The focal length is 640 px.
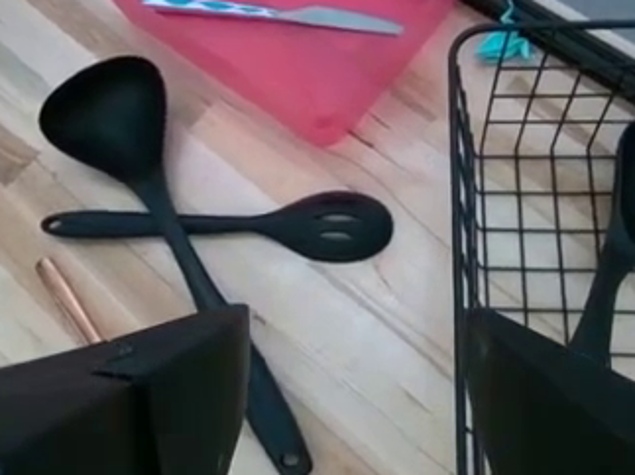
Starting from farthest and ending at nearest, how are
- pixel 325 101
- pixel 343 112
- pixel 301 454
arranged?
1. pixel 325 101
2. pixel 343 112
3. pixel 301 454

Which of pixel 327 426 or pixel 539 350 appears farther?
pixel 327 426

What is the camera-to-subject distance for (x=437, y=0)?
1.512 feet

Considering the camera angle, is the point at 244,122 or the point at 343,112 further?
the point at 244,122

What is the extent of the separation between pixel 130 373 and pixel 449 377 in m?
0.382

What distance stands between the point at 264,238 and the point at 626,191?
24.7 centimetres

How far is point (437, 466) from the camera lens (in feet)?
1.338

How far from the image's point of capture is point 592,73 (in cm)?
47.7

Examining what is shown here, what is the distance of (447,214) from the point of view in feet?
1.510

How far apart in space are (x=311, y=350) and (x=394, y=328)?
5.8 cm

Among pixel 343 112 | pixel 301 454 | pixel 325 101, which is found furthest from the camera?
pixel 325 101

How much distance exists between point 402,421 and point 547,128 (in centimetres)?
23.7

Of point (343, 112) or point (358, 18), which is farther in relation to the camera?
point (358, 18)

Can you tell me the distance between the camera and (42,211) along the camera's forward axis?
0.496 m

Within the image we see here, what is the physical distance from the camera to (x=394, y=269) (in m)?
0.451

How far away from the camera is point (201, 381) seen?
0.259 ft

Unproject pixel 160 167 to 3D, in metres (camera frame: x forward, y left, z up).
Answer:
(0.477, 0.119, 0.053)

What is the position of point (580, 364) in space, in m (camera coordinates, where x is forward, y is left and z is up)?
(0.084, -0.034, -0.016)

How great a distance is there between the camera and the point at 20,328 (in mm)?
466

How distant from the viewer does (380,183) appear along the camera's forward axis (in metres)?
0.474

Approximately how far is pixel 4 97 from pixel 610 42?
0.487 m

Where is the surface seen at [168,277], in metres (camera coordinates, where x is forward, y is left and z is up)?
(0.467, 0.110, -0.029)
